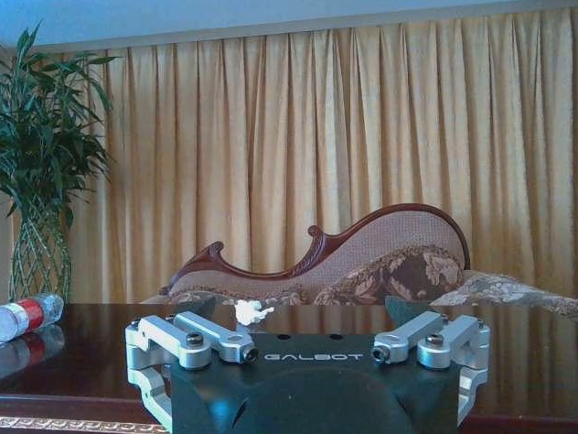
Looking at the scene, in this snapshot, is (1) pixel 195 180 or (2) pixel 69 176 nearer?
(2) pixel 69 176

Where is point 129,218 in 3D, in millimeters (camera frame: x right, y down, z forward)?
(-1201, 10, 2666)

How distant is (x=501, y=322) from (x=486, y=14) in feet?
8.426

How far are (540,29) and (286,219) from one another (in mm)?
2139

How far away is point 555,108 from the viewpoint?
2.403 metres

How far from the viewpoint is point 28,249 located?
1.985 metres

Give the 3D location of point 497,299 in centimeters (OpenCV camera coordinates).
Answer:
(76.1, 30.2, 130.3)

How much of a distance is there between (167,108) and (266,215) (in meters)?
1.098

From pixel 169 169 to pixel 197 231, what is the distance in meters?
0.504

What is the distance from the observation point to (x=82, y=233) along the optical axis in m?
2.703

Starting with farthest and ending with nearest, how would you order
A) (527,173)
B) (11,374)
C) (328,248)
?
1. (527,173)
2. (328,248)
3. (11,374)

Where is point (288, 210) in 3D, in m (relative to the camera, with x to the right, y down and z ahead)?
(-0.005, -0.049, 2.570)

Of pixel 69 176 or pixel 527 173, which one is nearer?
pixel 69 176

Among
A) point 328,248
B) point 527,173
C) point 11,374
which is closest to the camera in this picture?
point 11,374

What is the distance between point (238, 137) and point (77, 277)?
1641mm

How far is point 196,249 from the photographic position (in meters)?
2.601

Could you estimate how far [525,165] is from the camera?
93.84 inches

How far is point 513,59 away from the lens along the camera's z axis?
243.5cm

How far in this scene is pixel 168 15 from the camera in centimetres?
219.6

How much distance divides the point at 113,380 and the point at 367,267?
142.4 cm

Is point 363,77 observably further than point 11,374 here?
Yes

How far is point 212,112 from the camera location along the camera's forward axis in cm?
264.0

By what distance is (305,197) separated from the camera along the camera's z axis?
99.81 inches
